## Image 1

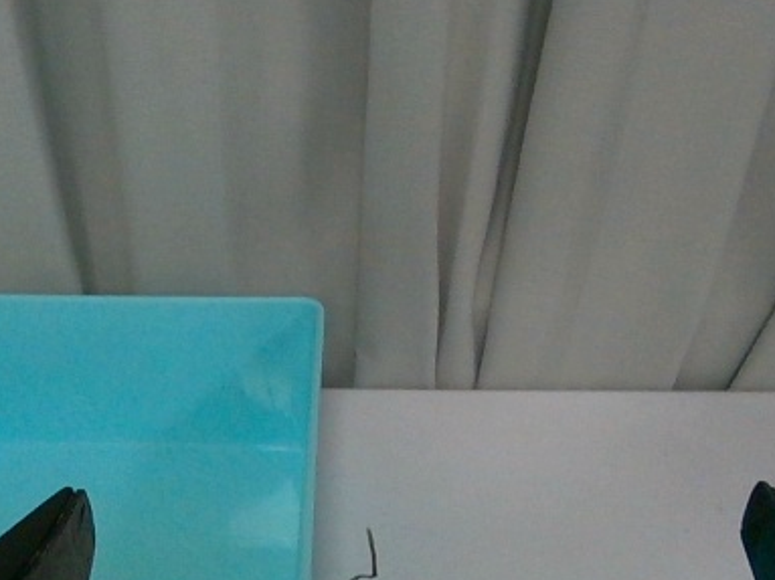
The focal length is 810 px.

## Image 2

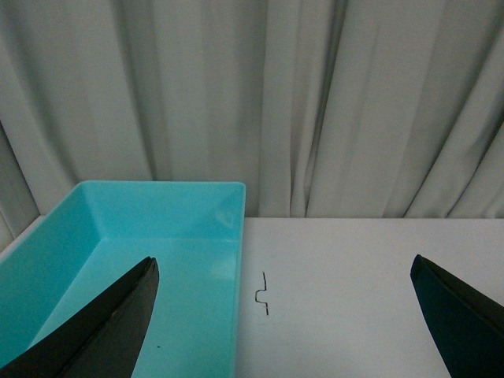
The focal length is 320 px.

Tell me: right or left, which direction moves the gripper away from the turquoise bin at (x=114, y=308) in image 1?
right
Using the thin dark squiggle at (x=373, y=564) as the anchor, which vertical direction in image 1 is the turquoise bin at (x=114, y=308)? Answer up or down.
up
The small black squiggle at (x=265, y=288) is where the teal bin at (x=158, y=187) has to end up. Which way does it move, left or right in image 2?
right
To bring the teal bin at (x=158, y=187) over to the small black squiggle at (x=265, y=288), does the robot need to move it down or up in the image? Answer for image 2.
down
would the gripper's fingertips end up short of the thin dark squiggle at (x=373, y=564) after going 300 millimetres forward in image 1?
no
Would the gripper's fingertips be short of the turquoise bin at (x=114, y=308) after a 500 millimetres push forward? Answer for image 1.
no
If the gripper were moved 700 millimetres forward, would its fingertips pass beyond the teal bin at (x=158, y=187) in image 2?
yes
